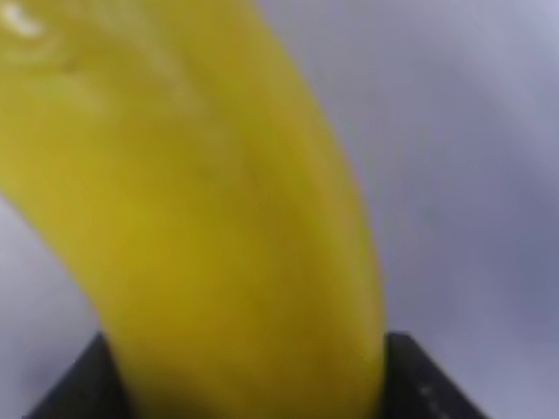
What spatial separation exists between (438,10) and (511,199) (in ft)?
0.108

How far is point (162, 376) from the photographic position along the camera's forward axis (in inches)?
3.60

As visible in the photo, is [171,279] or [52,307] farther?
[52,307]

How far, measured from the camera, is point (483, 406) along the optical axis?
14.5cm

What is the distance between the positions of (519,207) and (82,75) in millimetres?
83

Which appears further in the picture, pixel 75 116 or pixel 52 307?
pixel 52 307

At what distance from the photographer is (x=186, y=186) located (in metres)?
0.081

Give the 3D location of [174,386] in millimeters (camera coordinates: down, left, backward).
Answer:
(20, 12, -92)

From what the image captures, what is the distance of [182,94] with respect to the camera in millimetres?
80

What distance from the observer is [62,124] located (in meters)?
0.078

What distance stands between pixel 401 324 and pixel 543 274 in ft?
0.081

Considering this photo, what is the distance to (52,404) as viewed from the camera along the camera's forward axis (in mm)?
94

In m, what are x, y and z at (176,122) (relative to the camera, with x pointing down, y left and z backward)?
(-0.009, 0.010, -0.080)

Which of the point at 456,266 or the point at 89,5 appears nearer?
the point at 89,5

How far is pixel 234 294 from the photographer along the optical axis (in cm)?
8.6

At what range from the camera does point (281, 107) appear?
0.289 feet

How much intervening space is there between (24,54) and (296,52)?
5.6 cm

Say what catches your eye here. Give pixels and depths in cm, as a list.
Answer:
- banana [204, 221]: 8.3 cm
